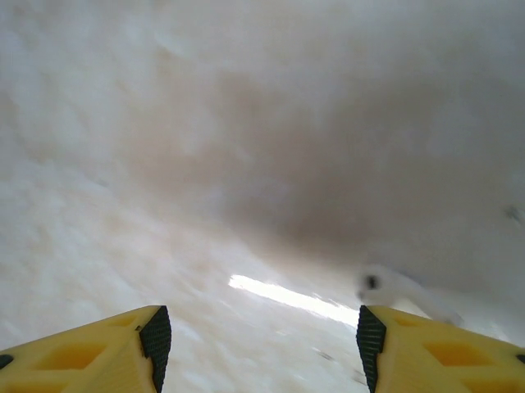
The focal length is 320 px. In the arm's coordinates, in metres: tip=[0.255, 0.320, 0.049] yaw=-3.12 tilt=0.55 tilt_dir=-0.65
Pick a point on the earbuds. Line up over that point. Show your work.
Earbuds: pixel (385, 286)
Where the gripper would land: (306, 277)
Offset right in the image: about 0.030 m
Offset up in the image: about 0.000 m
Image right, in the arm's axes = (cos(yaw), sin(yaw)) = (cos(-3.12), sin(-3.12)) = (-1.000, -0.022)
Image up, in the arm's axes = (-sin(yaw), cos(yaw)) = (0.022, -1.000)
Move = offset right * image right + offset up * image up = 0.030 * (-1.000, -0.022) + 0.000 * (0.022, -1.000) = (-0.030, -0.001) m
Goal = tip + move = (0.255, 0.320) + (-0.030, -0.001) = (0.225, 0.319) m
Distance to move = sqrt((-0.030)^2 + (-0.001)^2) = 0.030 m
Lined up already (within 0.02 m)? 0.030 >= 0.02, so no
